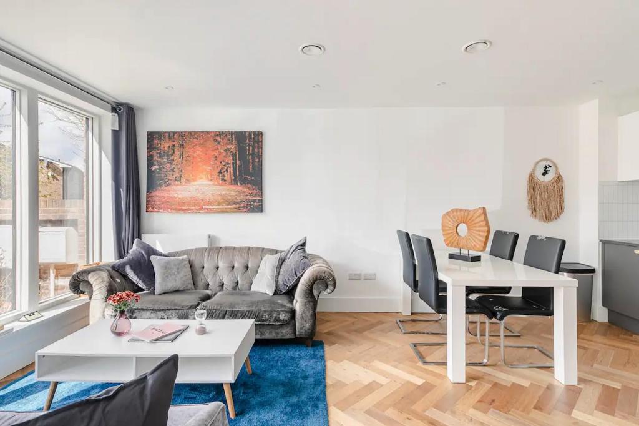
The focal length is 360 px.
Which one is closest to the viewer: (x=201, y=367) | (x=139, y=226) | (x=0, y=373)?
(x=201, y=367)

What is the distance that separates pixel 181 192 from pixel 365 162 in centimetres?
219

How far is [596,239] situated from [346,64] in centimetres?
333

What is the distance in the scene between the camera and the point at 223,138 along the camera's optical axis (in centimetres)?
420

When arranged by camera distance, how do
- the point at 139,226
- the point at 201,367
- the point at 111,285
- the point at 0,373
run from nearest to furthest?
the point at 201,367 → the point at 0,373 → the point at 111,285 → the point at 139,226

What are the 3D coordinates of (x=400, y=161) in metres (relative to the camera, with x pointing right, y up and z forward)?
(0.96, 0.60, 4.21)

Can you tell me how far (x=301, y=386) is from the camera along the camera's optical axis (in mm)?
2375

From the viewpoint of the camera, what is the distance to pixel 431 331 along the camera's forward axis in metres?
3.48

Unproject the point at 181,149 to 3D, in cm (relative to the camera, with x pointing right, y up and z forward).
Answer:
(-161, 74, 420)

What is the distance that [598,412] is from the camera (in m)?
2.07

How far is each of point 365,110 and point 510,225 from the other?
215 cm

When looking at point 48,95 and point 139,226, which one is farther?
point 139,226

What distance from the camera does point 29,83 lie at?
297 cm

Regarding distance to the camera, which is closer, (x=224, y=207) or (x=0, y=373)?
(x=0, y=373)

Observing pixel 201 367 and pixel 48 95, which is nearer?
pixel 201 367

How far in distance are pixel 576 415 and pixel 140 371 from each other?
251 cm

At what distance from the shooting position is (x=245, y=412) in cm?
207

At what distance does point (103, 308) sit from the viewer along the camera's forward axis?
3072 mm

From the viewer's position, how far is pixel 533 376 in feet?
8.25

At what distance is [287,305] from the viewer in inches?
122

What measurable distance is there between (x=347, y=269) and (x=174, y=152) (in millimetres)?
2455

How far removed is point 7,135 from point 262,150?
90.0 inches

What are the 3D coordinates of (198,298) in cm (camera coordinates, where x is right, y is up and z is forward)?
(-109, -77, 323)
